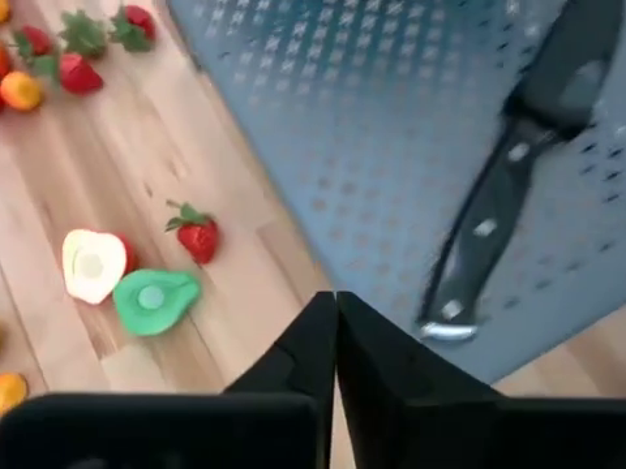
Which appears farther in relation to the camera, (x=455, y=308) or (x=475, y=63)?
(x=475, y=63)

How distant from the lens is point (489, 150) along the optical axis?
0.197 meters

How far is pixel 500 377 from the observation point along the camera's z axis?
0.174m

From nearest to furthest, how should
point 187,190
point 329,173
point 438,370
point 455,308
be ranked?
1. point 438,370
2. point 455,308
3. point 329,173
4. point 187,190

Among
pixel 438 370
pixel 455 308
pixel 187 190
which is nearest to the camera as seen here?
pixel 438 370

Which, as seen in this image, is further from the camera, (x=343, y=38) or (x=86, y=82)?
(x=86, y=82)

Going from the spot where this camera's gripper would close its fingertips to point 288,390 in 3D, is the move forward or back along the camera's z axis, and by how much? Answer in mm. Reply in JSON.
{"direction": "back", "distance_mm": 51}

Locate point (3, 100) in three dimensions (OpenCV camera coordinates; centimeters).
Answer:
(-27.7, -11.9, 36.5)

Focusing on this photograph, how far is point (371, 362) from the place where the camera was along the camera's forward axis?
6.9 cm

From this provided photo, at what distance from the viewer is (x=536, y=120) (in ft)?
0.628

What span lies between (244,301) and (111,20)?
0.886ft

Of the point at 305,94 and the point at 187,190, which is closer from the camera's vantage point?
the point at 305,94

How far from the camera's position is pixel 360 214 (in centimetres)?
19.4

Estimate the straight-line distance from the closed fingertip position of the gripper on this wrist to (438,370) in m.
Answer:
0.046

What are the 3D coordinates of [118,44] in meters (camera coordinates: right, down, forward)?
(-0.181, -0.176, 0.383)

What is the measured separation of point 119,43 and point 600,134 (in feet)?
1.262

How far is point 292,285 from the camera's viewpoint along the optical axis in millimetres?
325

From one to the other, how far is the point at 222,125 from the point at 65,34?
0.513ft

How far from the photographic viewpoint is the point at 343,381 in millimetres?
88

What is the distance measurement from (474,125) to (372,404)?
16.6 centimetres

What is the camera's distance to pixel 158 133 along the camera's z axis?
360 mm

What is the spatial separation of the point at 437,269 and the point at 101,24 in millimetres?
389

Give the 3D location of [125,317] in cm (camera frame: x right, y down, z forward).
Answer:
(-13.3, 5.9, 29.5)

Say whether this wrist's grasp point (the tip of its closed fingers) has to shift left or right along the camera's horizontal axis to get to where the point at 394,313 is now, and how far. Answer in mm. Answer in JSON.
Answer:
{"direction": "right", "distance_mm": 29}

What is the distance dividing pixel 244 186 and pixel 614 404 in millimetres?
324

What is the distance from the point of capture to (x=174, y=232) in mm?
339

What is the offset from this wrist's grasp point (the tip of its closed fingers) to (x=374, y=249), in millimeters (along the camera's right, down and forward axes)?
(21, -12, 80)
